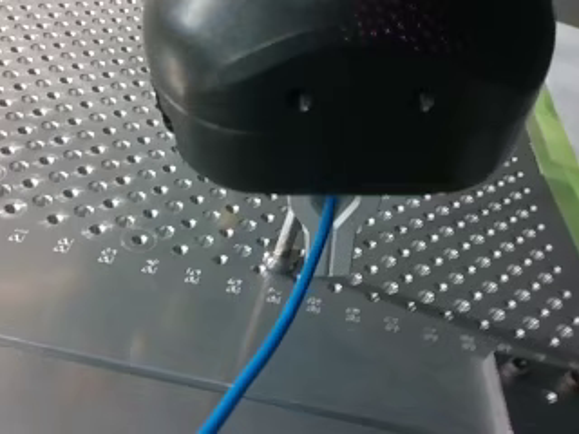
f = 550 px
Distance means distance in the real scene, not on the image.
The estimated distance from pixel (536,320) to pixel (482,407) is 8 centimetres.
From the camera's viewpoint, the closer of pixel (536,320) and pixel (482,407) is pixel (482,407).
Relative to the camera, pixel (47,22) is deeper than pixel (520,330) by 11 centimetres.
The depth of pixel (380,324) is 27 centimetres.
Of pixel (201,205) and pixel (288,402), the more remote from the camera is pixel (201,205).
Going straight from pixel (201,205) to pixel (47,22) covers 21 centimetres.
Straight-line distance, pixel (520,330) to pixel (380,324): 8 centimetres.
